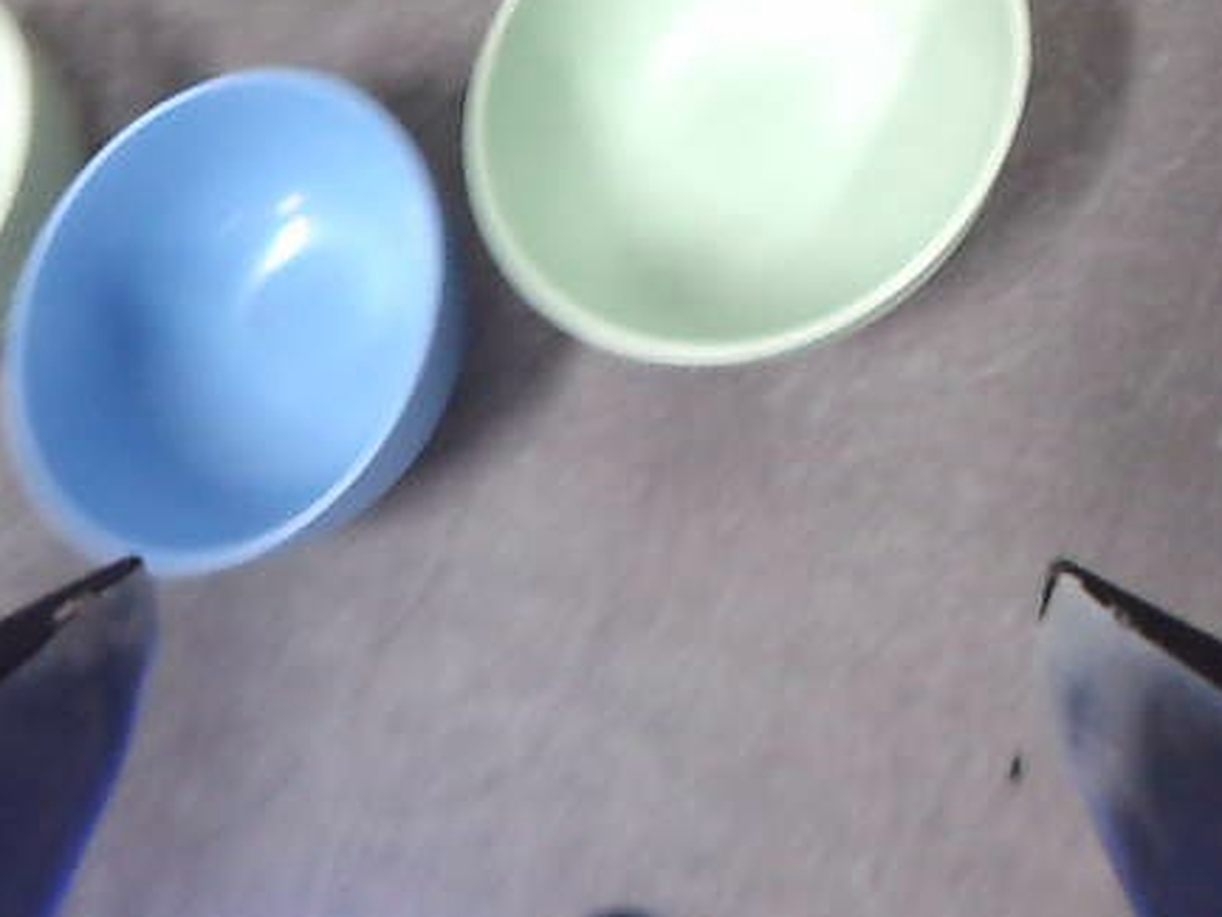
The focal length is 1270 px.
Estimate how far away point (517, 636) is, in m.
0.347
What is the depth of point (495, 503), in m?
0.362
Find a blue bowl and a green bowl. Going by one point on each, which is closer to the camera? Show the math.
Blue bowl: at (232, 342), depth ~ 40.9 cm
Green bowl: at (746, 94), depth ~ 35.6 cm
Compare the depths: 35.6 < 40.9
Answer: green bowl
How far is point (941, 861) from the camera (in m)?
0.294
